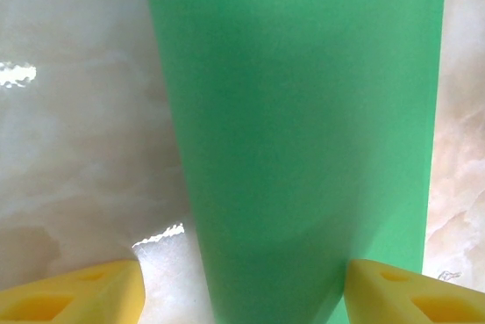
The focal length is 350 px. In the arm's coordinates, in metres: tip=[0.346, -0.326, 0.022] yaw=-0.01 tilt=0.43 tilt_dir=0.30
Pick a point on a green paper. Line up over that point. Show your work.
Green paper: at (299, 41)
Spot straight below the gripper: (238, 266)
Gap right in the picture ~ 0.015 m
Gap up in the picture ~ 0.060 m
Picture right, in the arm's axes = (cos(yaw), sin(yaw)) = (cos(-0.01), sin(-0.01)) = (1.000, -0.010)
Picture up, in the arm's axes = (-sin(yaw), cos(yaw)) = (0.010, 1.000)
Move = gap right * picture right + gap up * picture up = 0.015 * (1.000, -0.010) + 0.060 * (0.010, 1.000) = (0.016, 0.060) m
New position = tip + move = (0.346, -0.326) + (0.016, 0.060) = (0.362, -0.266) m
Length of the move = sqrt(0.016**2 + 0.060**2) = 0.062 m
Lined up to begin with (within 0.02 m)? 0.062 >= 0.02, so no
